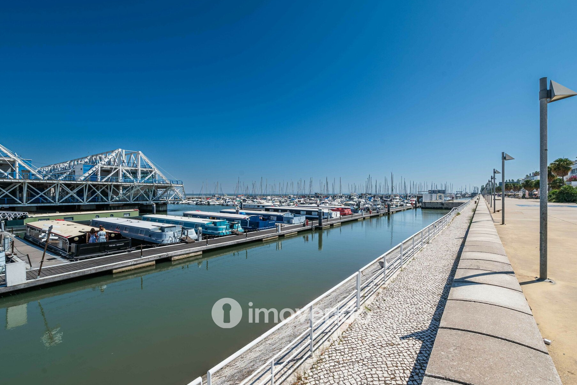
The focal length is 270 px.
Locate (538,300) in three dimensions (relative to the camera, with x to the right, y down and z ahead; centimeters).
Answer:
(604, 263, 631)

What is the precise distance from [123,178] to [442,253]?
234 feet

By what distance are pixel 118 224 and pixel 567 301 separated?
98.2ft

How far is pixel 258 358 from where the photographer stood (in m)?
6.31

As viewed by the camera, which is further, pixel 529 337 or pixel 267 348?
pixel 267 348

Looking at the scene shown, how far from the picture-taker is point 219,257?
20.4m

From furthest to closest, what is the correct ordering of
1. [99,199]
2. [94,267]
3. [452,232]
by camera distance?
[99,199] > [452,232] > [94,267]

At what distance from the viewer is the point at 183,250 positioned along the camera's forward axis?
63.2 feet

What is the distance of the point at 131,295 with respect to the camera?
499 inches

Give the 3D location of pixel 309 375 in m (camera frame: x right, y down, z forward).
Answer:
(0.36, 3.21, 4.55)

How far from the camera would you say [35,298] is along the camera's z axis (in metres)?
12.1

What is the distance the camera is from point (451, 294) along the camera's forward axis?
6052mm

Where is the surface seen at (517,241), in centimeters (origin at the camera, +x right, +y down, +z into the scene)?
(1208, 263, 1385)

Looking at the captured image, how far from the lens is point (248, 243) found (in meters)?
25.1

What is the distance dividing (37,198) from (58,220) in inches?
1168

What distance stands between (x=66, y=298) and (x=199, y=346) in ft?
27.7

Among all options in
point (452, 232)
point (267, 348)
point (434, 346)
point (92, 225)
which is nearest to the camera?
point (434, 346)

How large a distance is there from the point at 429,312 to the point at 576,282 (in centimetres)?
451

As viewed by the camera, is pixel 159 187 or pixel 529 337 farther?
pixel 159 187

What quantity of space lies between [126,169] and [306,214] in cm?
4862

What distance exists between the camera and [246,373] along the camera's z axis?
5.61 meters

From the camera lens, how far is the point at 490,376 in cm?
319

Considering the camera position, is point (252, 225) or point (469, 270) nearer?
point (469, 270)
